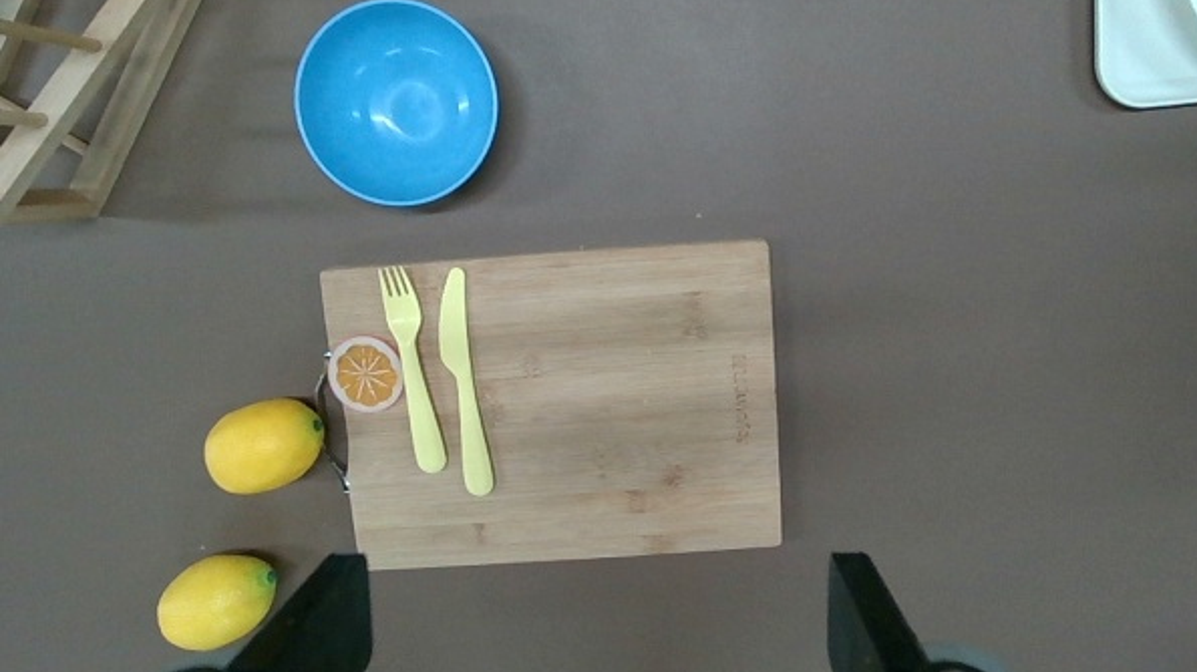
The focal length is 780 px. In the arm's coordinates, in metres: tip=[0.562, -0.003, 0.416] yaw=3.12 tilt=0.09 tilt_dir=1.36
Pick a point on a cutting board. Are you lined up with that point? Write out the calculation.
Cutting board: pixel (624, 363)
Where the gripper would land: (646, 261)
Offset right in the image: about -0.017 m
Offset up in the image: about -0.075 m
Image right, in the arm's axes = (cos(yaw), sin(yaw)) = (cos(3.12), sin(3.12)) = (-1.000, 0.022)
Image up, in the arm's axes = (-sin(yaw), cos(yaw)) = (-0.022, -1.000)
Move = offset right * image right + offset up * image up = -0.017 * (-1.000, 0.022) + (-0.075) * (-0.022, -1.000) = (0.019, 0.075) m
Target = tip + move = (0.562, -0.003) + (0.019, 0.075) = (0.581, 0.072) m
Distance to move = sqrt(0.019^2 + 0.075^2) = 0.077 m
Lined up (within 0.02 m)? 0.077 >= 0.02, so no
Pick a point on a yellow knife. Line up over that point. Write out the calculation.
Yellow knife: pixel (453, 328)
Where the gripper would land: (646, 261)
Offset right in the image: about -0.142 m
Offset up in the image: about -0.046 m
Image right, in the arm's axes = (cos(yaw), sin(yaw)) = (cos(3.12), sin(3.12)) = (-1.000, 0.022)
Image up, in the arm's axes = (-sin(yaw), cos(yaw)) = (-0.022, -1.000)
Move = offset right * image right + offset up * image up = -0.142 * (-1.000, 0.022) + (-0.046) * (-0.022, -1.000) = (0.143, 0.043) m
Target = tip + move = (0.562, -0.003) + (0.143, 0.043) = (0.705, 0.040) m
Distance to move = sqrt(0.143^2 + 0.043^2) = 0.149 m
Lined up before moving (within 0.02 m)? 0.149 >= 0.02, so no
